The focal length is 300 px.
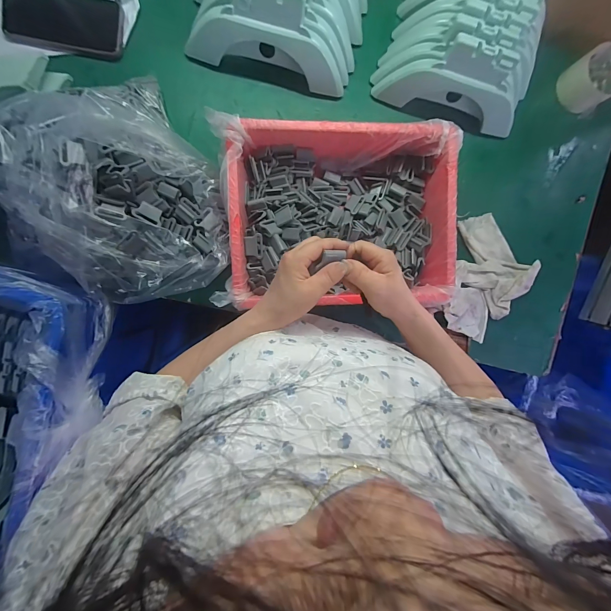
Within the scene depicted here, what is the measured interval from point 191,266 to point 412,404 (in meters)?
0.34

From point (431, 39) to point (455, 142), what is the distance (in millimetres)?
162

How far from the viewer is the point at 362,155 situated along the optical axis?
469 mm

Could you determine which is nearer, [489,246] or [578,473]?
[489,246]

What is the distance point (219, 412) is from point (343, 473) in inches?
4.07

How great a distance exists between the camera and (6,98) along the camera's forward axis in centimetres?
37.7

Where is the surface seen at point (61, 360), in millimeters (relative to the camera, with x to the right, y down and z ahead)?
(-331, 74, 403)

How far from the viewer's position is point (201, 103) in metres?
0.48

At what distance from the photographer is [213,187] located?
43.1cm

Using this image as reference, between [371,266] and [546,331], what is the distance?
1.460ft

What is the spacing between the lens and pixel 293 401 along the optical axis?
25.2 centimetres

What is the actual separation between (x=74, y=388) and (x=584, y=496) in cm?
106.2

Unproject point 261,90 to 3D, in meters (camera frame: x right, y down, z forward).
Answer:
(-0.072, -0.355, 0.490)

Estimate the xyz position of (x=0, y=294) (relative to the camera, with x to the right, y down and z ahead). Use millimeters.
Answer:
(-378, -14, 368)

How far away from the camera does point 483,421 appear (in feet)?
0.96

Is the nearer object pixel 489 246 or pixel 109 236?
pixel 109 236

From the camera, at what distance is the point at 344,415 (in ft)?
0.79

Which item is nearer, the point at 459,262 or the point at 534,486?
the point at 534,486

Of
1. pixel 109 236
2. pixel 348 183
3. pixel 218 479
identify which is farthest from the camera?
pixel 348 183

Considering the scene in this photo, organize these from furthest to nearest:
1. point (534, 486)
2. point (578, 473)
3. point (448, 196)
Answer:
1. point (578, 473)
2. point (448, 196)
3. point (534, 486)

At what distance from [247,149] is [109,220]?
0.724 ft

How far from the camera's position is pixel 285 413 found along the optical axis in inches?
9.61

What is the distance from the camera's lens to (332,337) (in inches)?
13.78
